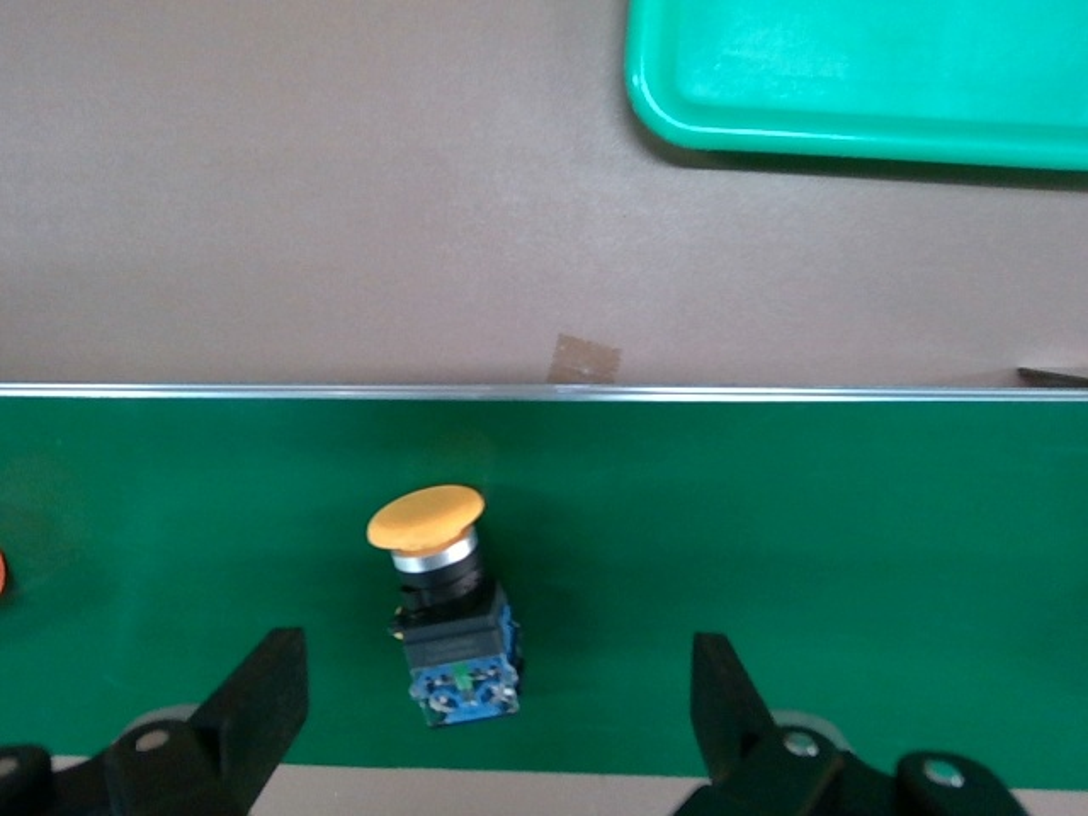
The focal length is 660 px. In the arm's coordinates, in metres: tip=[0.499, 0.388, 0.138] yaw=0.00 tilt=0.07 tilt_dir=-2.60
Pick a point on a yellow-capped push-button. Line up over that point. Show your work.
Yellow-capped push-button: pixel (446, 587)
Going straight down, the gripper lands at: (529, 545)
Gap right in the image ≈ -0.023 m
Gap up in the image ≈ 0.000 m
Image right, in the arm's axes = (cos(yaw), sin(yaw)) = (cos(0.00), sin(0.00)) = (1.000, 0.000)
Image up, in the arm's axes = (-sin(yaw), cos(yaw)) = (0.000, 1.000)
Move = gap right × image right + gap up × image up = -0.023 × (1.000, 0.000) + 0.000 × (0.000, 1.000) = (-0.023, 0.000) m
Goal = tip + move = (0.499, 0.388) + (-0.023, 0.000) = (0.476, 0.388) m
Length of the move = √((-0.023)² + 0.000²) = 0.023 m
Already lined up (within 0.02 m)? 0.023 ≥ 0.02, so no
